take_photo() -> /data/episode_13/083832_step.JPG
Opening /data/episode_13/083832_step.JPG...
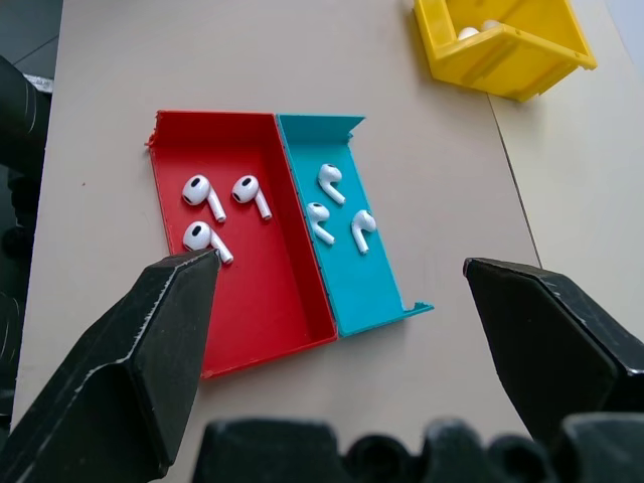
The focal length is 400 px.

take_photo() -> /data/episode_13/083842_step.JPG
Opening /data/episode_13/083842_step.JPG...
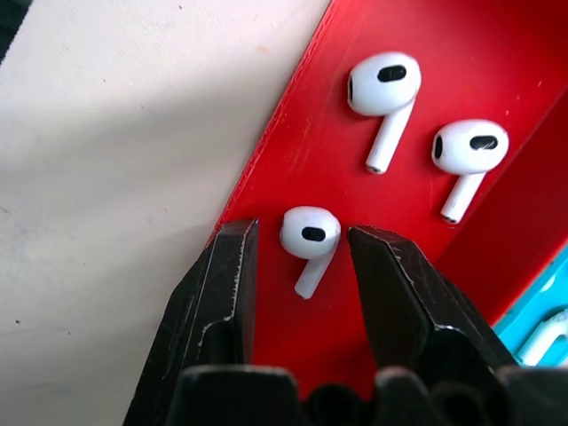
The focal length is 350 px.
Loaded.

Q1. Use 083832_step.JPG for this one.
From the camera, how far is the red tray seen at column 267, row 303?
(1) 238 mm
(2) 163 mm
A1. 1

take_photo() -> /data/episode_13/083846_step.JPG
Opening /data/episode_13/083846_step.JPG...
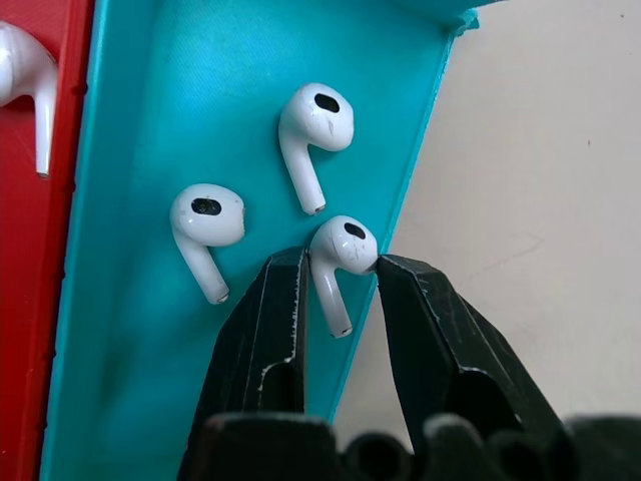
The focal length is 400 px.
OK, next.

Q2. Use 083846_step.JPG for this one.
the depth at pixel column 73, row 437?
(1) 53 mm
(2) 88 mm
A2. 2

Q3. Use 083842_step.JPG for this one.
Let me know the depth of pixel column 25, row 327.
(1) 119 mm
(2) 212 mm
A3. 1

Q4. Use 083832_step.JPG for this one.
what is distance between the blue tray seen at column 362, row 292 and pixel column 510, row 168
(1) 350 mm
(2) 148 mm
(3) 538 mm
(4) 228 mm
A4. 4

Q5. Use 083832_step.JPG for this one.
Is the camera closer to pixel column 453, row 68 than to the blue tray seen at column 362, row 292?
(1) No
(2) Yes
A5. 1

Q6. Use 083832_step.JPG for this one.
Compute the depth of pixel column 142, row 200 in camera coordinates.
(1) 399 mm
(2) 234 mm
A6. 2

